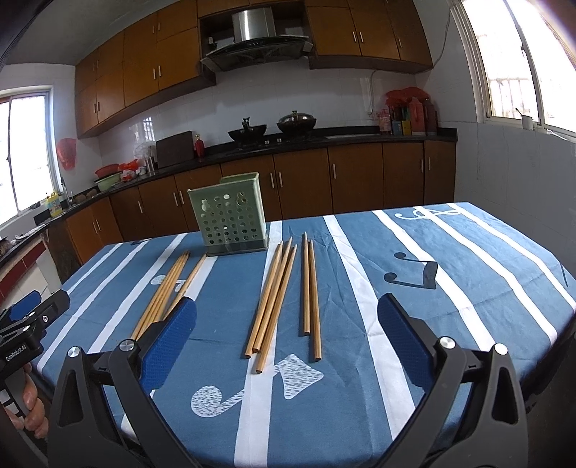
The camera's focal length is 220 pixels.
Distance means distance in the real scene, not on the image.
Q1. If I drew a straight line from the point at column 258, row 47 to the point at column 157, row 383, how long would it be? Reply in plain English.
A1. In the real scene, the point at column 258, row 47 and the point at column 157, row 383 are separated by 1.85 m, point to point.

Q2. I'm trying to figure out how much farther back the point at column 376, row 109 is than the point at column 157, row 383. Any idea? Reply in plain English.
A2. The front-to-back separation from the point at column 157, row 383 back to the point at column 376, row 109 is 1.71 m.

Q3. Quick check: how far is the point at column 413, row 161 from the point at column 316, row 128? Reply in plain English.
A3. The straight-line distance between the point at column 413, row 161 and the point at column 316, row 128 is 0.91 m.

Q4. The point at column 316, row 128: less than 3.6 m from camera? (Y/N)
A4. Y

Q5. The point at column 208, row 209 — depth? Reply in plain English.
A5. From the viewpoint of this photo, the point at column 208, row 209 is 0.39 m away.

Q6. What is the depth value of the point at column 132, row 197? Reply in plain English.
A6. The z-distance from the camera to the point at column 132, row 197 is 1.51 m.

